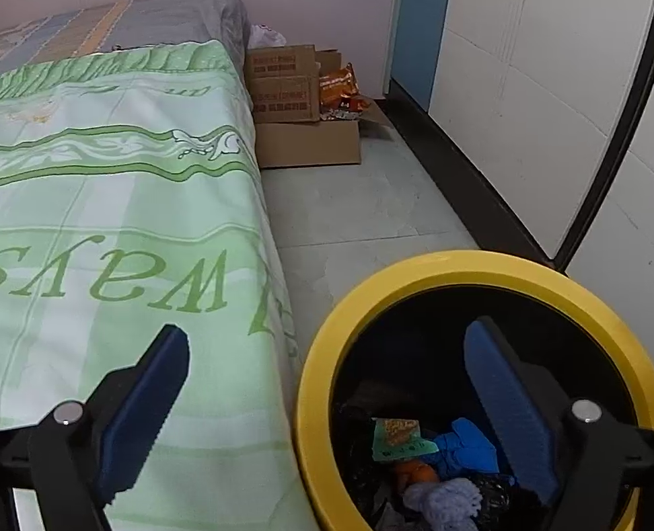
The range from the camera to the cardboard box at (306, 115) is 130 centimeters.
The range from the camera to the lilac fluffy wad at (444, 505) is 35 centimeters.
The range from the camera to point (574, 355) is 31 centimeters.
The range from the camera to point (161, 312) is 26 centimeters.
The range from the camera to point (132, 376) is 9 centimeters.
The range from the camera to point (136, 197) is 33 centimeters.
